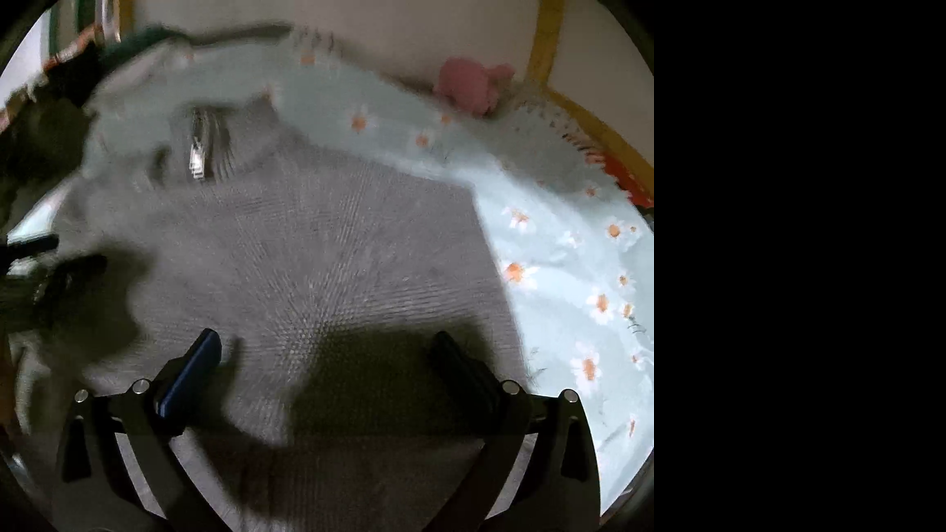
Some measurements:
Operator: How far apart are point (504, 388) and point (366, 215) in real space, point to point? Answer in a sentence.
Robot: A straight line from point (504, 388) to point (366, 215) would be 128 mm long.
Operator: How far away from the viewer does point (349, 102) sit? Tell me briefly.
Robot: The image puts point (349, 102) at a depth of 300 mm.
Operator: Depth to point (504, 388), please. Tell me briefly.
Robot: The camera sees point (504, 388) at a depth of 63 mm.
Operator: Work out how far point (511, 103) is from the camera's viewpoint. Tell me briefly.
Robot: In camera coordinates, point (511, 103) has a depth of 448 mm.
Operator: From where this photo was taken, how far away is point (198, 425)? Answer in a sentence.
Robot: From the viewpoint of this photo, point (198, 425) is 83 mm away.
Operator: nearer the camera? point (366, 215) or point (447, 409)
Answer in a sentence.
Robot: Between point (447, 409) and point (366, 215), the nearer to the camera turns out to be point (447, 409).
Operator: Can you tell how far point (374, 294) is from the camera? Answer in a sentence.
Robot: From where the picture was taken, point (374, 294) is about 128 mm away.
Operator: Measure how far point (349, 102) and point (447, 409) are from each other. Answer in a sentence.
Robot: A straight line from point (349, 102) to point (447, 409) would be 361 mm long.
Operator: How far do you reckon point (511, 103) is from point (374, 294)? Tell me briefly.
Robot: The Euclidean distance from point (511, 103) to point (374, 294) measures 750 mm.
